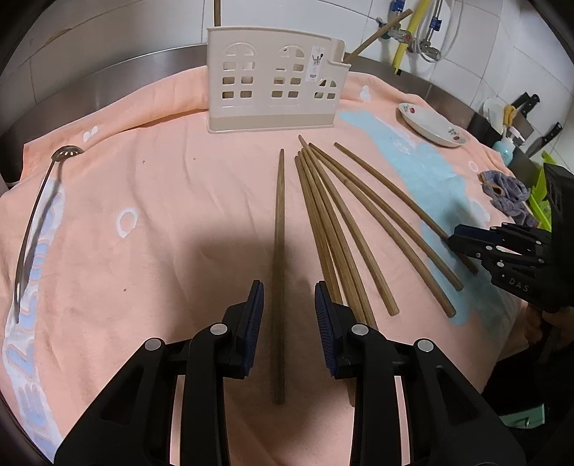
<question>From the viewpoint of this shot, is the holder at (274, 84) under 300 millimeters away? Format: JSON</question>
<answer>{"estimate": true}</answer>
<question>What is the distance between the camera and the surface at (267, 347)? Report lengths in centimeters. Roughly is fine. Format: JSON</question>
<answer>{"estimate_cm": 12}</answer>
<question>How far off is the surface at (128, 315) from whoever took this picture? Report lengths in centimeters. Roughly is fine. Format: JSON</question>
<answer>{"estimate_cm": 11}</answer>
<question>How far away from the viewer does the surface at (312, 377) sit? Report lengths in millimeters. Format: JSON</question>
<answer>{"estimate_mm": 111}</answer>
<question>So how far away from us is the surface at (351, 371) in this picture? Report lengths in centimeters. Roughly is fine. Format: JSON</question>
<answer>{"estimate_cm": 6}</answer>
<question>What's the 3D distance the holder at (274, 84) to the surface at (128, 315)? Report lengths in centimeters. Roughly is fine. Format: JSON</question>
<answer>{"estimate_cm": 28}</answer>
